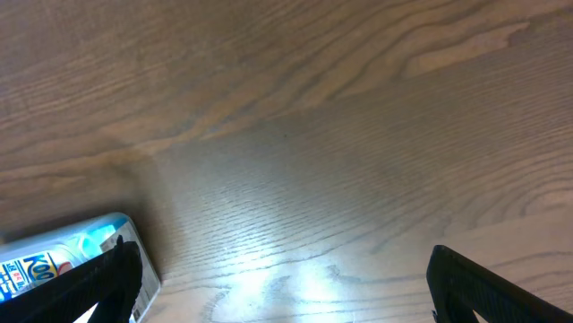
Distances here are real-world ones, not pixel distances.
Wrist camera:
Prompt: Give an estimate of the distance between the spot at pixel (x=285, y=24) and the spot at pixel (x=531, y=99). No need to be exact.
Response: 0.25 m

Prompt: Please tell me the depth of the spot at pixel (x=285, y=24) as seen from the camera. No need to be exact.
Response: 0.28 m

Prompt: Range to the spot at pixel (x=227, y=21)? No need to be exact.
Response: 0.28 m

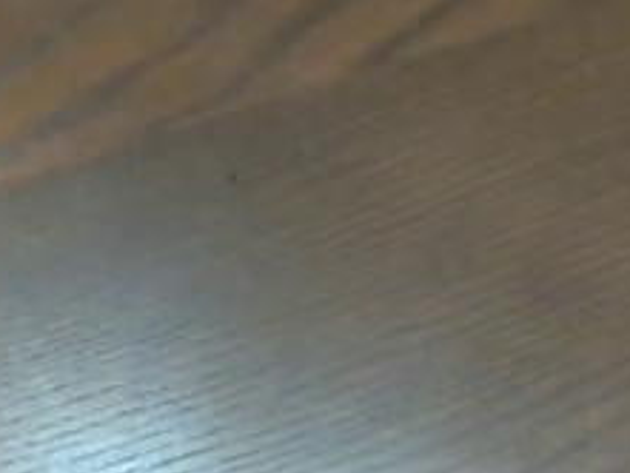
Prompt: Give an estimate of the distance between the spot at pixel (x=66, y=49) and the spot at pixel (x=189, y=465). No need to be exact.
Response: 0.15 m

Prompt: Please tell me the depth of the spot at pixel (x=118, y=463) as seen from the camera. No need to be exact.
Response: 0.32 m

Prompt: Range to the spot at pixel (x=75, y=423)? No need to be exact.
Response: 0.32 m

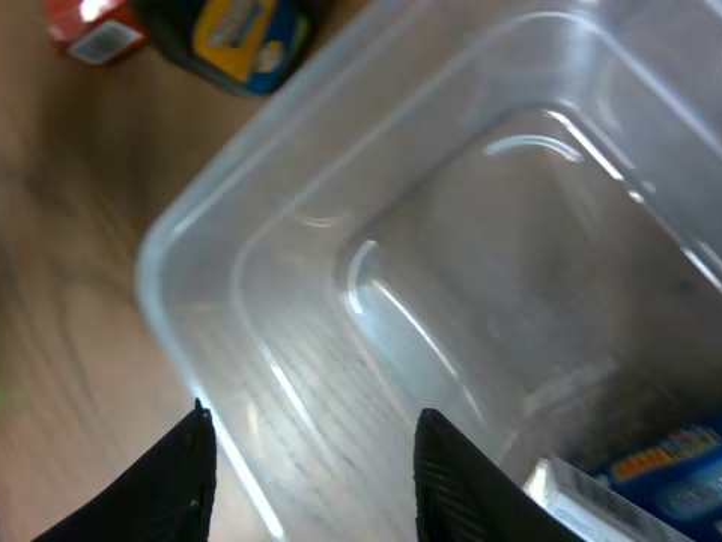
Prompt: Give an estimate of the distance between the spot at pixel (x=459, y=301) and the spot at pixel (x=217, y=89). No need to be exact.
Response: 0.15 m

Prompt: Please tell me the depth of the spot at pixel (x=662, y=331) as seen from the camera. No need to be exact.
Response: 0.17 m

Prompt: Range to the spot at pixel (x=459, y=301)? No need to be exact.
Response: 0.19 m

